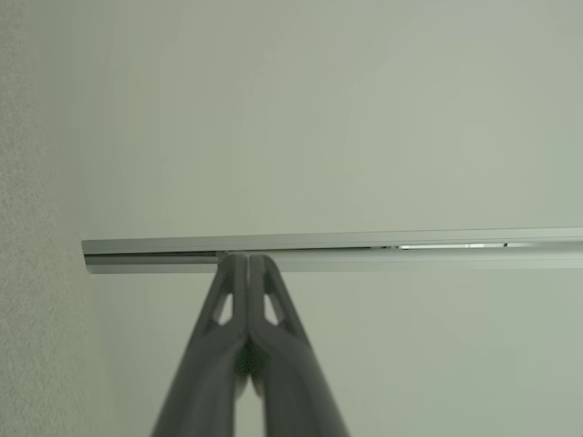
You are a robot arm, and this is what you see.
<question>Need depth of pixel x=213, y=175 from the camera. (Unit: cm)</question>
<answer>68.8 centimetres</answer>
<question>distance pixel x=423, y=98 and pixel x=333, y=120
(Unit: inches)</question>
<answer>5.3 inches</answer>
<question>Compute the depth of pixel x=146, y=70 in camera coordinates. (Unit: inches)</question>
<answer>24.4 inches</answer>
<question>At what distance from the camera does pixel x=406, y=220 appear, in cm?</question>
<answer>75.3 centimetres</answer>
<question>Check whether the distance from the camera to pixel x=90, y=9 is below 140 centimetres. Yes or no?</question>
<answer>yes</answer>
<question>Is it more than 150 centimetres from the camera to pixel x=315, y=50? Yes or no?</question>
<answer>no</answer>
